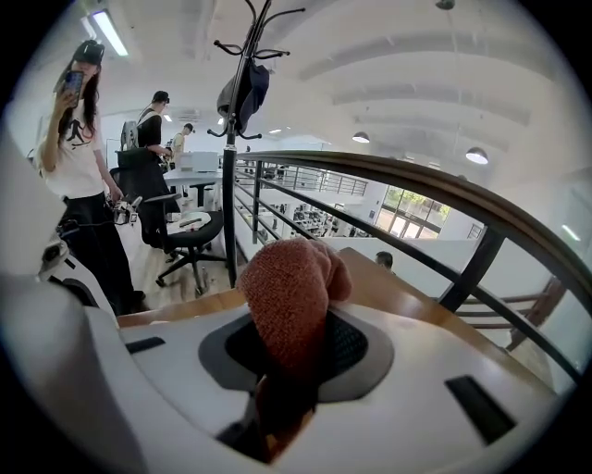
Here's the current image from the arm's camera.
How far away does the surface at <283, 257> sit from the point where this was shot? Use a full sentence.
The image puts the surface at <283, 257> at a depth of 7.7cm.
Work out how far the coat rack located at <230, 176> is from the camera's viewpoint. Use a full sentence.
Along the camera's viewing axis, the coat rack located at <230, 176> is 51.3cm out.
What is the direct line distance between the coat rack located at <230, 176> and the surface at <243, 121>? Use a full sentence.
The straight-line distance between the coat rack located at <230, 176> and the surface at <243, 121> is 21.5cm.
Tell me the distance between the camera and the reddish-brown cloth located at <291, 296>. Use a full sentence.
Looking through the camera, the reddish-brown cloth located at <291, 296> is about 7.1cm away.
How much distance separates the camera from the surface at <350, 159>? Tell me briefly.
The depth of the surface at <350, 159> is 46.2cm.
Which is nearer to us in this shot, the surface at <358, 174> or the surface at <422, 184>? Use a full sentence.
Of the surface at <358, 174> and the surface at <422, 184>, the shallower in depth is the surface at <422, 184>.
